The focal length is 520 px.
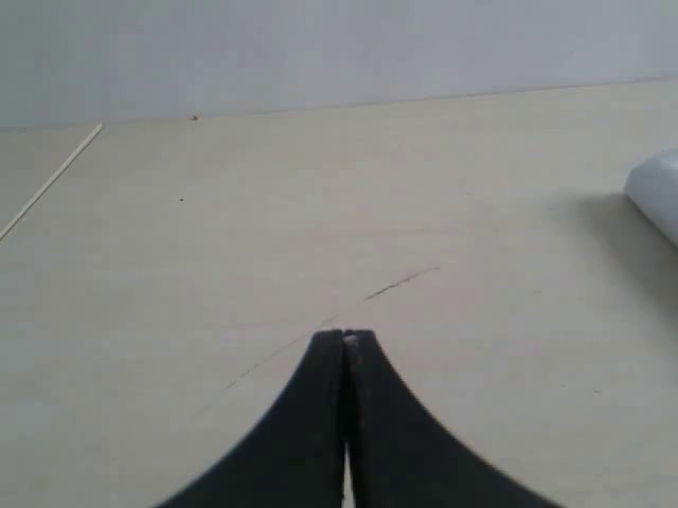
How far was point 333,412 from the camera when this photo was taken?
0.083m

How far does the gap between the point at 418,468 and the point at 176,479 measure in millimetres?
260

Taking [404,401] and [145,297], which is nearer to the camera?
[404,401]

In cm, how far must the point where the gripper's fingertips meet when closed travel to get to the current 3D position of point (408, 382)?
21.3

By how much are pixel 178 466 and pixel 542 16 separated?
58.9cm

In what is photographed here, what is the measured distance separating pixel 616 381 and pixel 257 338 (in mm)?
224

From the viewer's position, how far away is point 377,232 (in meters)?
0.448

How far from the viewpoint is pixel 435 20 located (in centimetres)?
61.0

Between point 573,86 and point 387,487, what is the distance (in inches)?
27.34

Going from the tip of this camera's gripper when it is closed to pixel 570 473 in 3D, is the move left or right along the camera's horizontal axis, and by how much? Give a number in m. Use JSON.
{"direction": "right", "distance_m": 0.116}

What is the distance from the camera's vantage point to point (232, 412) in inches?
12.42

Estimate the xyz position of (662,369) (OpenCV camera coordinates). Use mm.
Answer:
(190, 81, 308)

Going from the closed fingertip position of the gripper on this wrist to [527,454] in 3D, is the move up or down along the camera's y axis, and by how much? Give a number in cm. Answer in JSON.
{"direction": "down", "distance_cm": 8.5}

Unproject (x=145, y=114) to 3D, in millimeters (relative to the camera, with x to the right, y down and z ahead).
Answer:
(-252, -153, 690)

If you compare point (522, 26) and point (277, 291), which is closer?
point (277, 291)

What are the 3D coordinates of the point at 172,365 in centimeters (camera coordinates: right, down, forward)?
(-11.0, 9.0, 35.0)

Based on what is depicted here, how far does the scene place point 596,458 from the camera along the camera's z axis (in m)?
0.270

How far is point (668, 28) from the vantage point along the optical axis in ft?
2.005

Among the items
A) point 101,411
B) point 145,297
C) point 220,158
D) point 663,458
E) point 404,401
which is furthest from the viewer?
point 220,158

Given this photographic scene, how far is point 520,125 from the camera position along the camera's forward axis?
58.6cm

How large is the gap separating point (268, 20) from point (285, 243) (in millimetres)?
306

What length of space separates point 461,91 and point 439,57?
5.5 centimetres

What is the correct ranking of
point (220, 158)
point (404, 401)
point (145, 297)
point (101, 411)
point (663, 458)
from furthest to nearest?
1. point (220, 158)
2. point (145, 297)
3. point (101, 411)
4. point (663, 458)
5. point (404, 401)

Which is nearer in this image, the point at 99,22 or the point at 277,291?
the point at 277,291

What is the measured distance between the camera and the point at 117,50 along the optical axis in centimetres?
63.6

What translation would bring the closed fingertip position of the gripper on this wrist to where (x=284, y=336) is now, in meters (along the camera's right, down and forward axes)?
(-0.038, 0.041, 0.241)

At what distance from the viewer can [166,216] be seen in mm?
504
